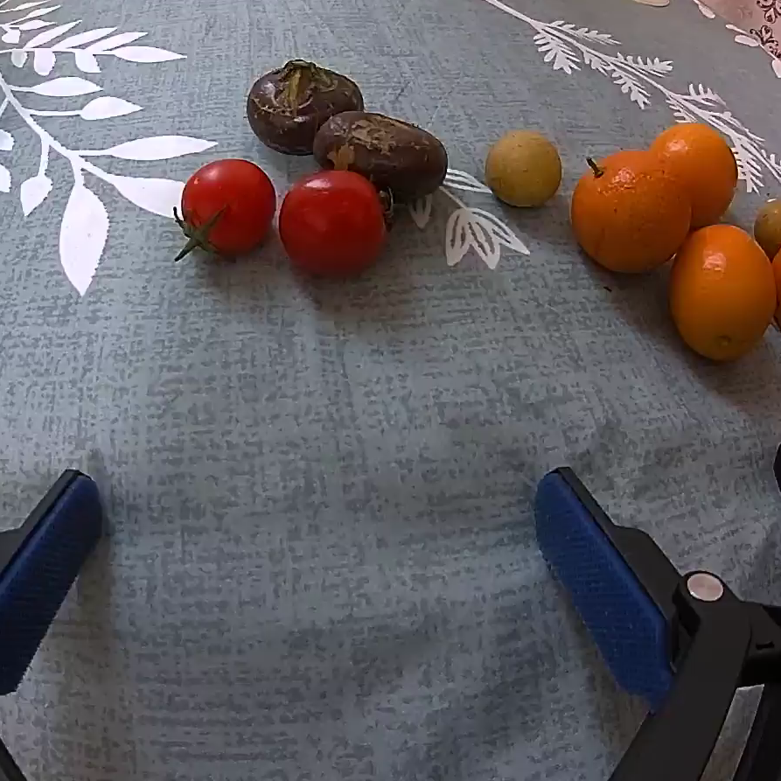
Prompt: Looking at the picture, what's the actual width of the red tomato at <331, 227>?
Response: 2.8 cm.

